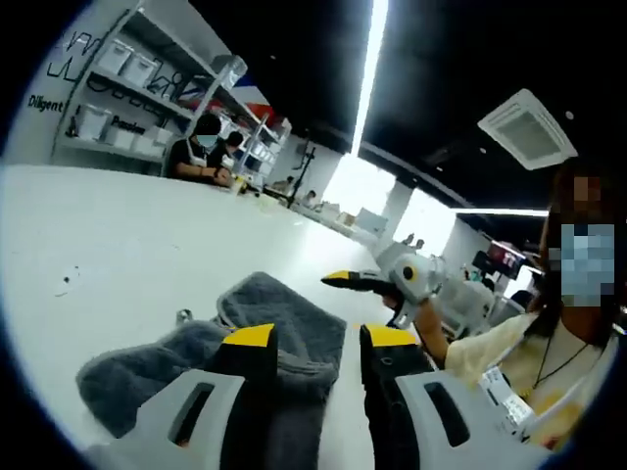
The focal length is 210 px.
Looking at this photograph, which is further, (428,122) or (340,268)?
(428,122)

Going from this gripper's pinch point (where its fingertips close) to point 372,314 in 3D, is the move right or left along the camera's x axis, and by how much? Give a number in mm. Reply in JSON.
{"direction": "right", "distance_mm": 143}

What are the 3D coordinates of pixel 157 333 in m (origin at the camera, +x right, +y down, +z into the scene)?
(-0.179, 0.110, 0.161)

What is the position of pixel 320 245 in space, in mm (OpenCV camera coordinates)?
(18, 50, 1040)

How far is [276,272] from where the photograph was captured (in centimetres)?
49.2

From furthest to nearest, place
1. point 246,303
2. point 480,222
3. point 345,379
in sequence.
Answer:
point 480,222, point 246,303, point 345,379

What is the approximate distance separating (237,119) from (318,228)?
338.0 cm

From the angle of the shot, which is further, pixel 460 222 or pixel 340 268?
pixel 460 222

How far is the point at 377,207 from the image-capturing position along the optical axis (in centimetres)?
623.9

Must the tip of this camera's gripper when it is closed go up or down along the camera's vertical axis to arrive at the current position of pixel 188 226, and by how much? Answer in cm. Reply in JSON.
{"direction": "up", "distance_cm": 7.3}

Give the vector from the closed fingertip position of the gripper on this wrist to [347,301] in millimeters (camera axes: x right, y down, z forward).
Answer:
(80, 119, 388)

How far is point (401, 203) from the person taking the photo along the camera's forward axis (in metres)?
6.188

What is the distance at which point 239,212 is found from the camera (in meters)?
0.903

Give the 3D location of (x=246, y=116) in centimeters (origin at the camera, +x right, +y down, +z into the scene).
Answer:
(-131.4, -221.0, 324.0)

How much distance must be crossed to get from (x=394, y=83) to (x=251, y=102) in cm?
291.1

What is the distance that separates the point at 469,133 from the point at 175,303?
3938 mm

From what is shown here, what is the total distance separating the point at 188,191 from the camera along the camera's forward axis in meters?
0.828

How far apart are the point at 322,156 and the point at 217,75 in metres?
4.820

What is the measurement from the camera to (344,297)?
528 millimetres

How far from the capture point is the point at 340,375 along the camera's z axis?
0.238 m

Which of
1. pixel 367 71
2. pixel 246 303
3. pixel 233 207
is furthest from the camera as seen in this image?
pixel 367 71

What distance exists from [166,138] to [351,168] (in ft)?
17.924

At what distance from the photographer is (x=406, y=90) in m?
2.370

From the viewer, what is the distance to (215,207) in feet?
2.642

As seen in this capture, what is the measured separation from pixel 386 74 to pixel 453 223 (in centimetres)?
545.7

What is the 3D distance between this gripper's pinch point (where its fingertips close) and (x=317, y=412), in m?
0.141

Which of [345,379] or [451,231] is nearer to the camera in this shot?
[345,379]
